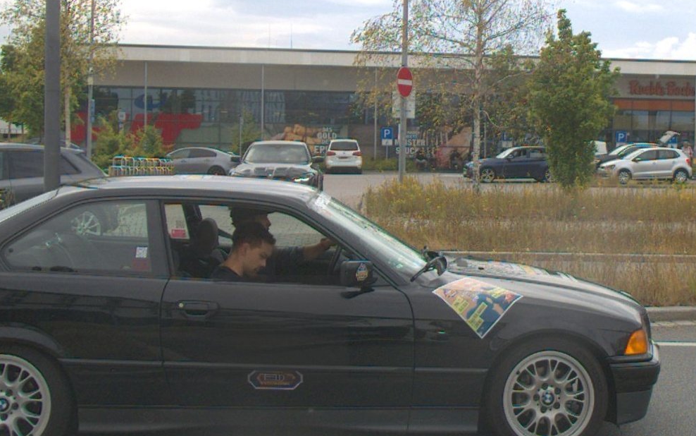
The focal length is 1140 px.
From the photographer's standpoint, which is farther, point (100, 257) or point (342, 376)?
point (100, 257)

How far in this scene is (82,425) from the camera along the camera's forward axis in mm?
5663

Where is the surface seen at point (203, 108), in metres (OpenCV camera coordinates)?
(-8.54, -6.24, 68.75)

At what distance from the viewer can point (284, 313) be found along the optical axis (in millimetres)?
5685

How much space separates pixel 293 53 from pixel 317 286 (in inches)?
2338

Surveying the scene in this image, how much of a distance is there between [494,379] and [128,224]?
2565 millimetres

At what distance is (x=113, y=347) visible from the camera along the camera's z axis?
5599 millimetres

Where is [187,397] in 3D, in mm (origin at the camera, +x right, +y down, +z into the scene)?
(-765, 817, 5594)

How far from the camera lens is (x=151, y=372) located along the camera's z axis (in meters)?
5.64

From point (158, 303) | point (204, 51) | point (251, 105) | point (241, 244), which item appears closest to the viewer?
point (158, 303)

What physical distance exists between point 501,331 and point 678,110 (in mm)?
68169

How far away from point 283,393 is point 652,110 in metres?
68.1

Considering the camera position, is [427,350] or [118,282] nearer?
[427,350]

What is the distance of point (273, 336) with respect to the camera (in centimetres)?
568

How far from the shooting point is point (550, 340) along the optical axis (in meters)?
5.77

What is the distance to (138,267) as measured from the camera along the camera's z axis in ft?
23.3

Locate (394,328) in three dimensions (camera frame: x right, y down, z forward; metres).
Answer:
(0.23, 0.52, 5.67)

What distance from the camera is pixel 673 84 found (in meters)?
70.3

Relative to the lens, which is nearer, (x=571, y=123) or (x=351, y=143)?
(x=571, y=123)

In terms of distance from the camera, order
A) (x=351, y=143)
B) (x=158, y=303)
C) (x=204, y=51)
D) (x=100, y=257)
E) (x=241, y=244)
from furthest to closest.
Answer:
(x=204, y=51) → (x=351, y=143) → (x=241, y=244) → (x=100, y=257) → (x=158, y=303)

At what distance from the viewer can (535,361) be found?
5.77m

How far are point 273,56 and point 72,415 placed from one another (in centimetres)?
5949

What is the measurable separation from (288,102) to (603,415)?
2485 inches
